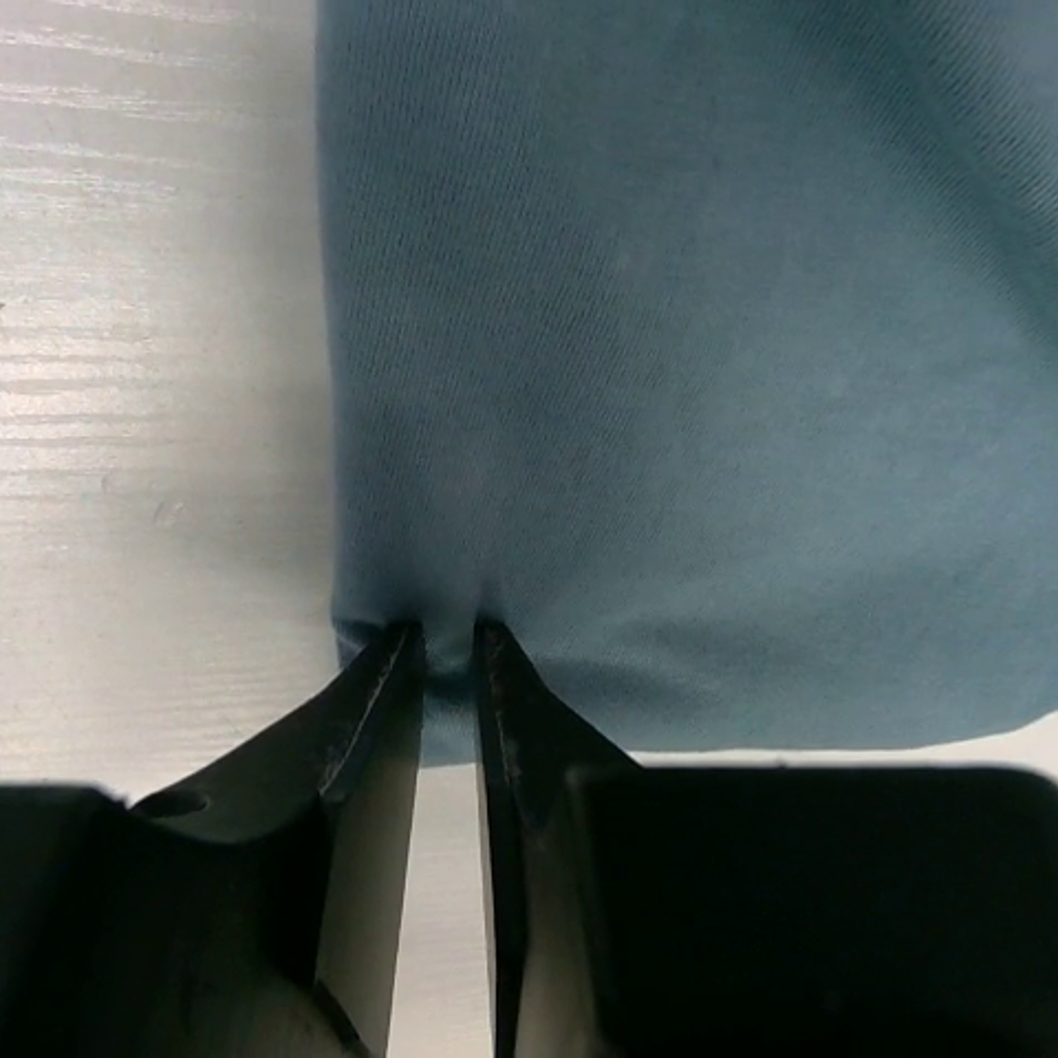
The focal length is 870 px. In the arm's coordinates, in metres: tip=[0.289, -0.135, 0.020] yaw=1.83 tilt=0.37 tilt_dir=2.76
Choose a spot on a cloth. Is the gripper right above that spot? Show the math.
Cloth: at (763, 320)
Spot straight below the gripper: (446, 641)
Offset right in the picture ~ 0.049 m
Offset up in the picture ~ 0.054 m
Picture right, in the arm's axes = (cos(yaw), sin(yaw)) = (cos(1.83), sin(1.83)) = (-0.256, 0.967)
Picture up, in the arm's axes = (-sin(yaw), cos(yaw)) = (-0.967, -0.256)
Move = offset right * picture right + offset up * picture up = 0.049 * (-0.256, 0.967) + 0.054 * (-0.967, -0.256) = (-0.065, 0.034) m
Target = tip + move = (0.289, -0.135) + (-0.065, 0.034) = (0.224, -0.101) m
Length of the move = sqrt((-0.065)**2 + 0.034**2) = 0.073 m
Lined up (within 0.02 m)? 0.073 >= 0.02, so no
